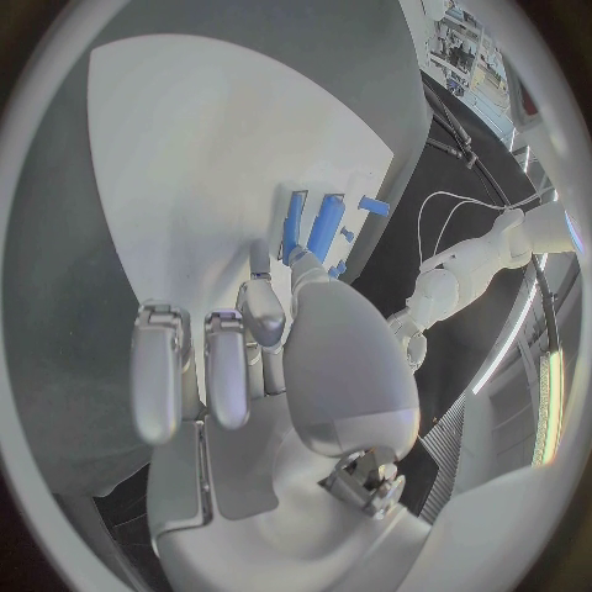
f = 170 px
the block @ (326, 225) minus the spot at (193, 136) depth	9 centimetres
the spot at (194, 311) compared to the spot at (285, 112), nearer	the spot at (285, 112)
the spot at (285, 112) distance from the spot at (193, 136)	6 centimetres
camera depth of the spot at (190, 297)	11 centimetres
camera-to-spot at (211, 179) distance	8 centimetres
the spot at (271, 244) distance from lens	15 centimetres
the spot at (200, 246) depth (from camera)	10 centimetres
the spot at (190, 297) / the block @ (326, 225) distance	13 centimetres
